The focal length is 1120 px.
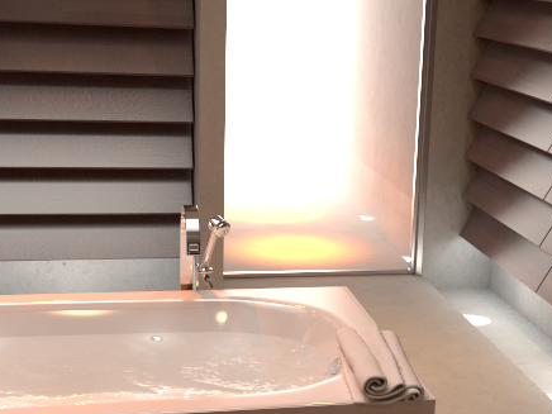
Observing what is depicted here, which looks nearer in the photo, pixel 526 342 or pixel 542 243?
pixel 542 243

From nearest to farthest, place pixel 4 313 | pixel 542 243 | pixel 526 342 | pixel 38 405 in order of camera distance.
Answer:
pixel 38 405, pixel 4 313, pixel 542 243, pixel 526 342

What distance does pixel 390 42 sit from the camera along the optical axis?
510 centimetres

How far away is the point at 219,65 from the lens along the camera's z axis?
4.47 meters

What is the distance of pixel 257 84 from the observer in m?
5.05

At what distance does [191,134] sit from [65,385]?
2221 mm

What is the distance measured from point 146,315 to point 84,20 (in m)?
1.76

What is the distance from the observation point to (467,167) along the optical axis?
526 cm

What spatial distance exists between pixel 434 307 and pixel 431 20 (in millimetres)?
1301

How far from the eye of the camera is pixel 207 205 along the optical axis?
4.58m

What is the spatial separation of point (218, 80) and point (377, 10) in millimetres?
975

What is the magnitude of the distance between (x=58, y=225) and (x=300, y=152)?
1121 millimetres

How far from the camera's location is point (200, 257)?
462 cm

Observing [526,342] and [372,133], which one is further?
[372,133]

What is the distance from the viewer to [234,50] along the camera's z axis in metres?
5.00

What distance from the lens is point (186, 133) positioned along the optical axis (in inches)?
187

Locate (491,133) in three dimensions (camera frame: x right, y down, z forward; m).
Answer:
(0.98, -0.34, 5.08)

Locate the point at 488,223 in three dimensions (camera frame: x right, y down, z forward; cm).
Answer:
(97, 7, 509)

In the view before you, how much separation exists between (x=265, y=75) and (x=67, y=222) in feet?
3.51

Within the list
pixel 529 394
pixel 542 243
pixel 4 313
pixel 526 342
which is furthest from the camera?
pixel 526 342

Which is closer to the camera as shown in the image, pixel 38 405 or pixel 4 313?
pixel 38 405

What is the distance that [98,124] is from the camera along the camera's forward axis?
4705mm

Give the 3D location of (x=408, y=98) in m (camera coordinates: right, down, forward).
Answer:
(0.61, -0.50, 5.17)
